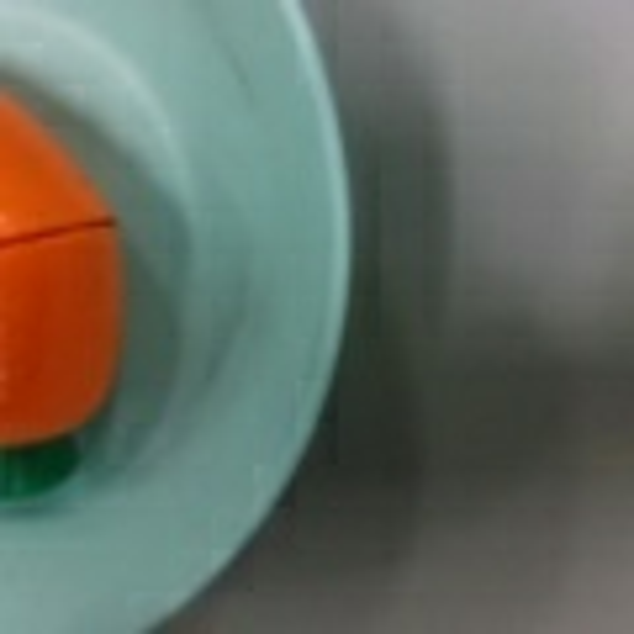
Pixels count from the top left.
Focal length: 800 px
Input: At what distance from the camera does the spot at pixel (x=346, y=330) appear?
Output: About 15.1 centimeters
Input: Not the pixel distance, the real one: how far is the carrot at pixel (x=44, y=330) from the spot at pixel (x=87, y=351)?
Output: About 0.8 centimeters
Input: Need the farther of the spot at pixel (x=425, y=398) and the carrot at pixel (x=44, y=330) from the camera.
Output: The spot at pixel (x=425, y=398)
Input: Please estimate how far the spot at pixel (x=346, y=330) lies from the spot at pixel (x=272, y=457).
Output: About 4.5 centimeters
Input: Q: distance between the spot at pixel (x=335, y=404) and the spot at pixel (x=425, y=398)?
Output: About 1.7 centimeters
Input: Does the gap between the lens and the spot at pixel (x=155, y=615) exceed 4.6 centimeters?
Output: Yes
